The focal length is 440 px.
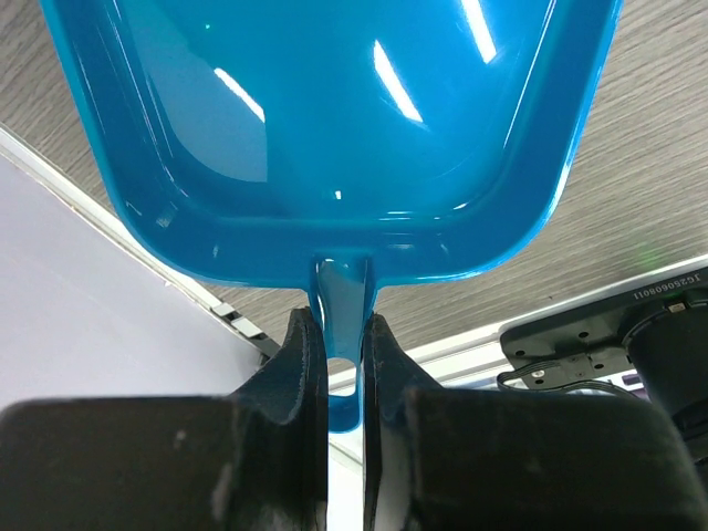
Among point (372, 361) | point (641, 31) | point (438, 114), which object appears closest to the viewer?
point (372, 361)

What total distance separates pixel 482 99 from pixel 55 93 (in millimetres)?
184

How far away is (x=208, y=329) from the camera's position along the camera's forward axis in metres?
0.34

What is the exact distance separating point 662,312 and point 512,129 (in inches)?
7.21

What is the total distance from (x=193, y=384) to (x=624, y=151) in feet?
0.99

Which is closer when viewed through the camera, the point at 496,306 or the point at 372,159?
the point at 372,159

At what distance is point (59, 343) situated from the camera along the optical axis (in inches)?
9.75

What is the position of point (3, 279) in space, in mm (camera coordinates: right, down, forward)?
(-192, 6, 235)

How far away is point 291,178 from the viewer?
5.15 inches

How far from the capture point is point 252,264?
0.410ft

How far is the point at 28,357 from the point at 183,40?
210 mm

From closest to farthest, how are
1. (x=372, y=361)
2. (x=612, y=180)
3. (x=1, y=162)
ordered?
(x=372, y=361) → (x=612, y=180) → (x=1, y=162)

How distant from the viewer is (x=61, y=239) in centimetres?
26.4

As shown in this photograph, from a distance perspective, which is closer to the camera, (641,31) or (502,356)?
(641,31)

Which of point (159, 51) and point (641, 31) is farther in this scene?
point (641, 31)

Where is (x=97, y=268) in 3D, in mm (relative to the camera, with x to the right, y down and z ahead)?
(-168, 0, 281)

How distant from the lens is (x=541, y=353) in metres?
0.28

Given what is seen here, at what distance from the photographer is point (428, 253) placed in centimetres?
12.6

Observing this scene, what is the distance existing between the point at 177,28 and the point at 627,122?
17.8cm

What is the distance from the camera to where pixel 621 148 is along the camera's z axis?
0.19 m

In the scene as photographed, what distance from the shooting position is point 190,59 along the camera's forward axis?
0.11 metres

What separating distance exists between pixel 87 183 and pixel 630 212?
10.87 inches

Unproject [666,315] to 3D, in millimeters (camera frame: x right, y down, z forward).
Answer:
(173, 27, 239)
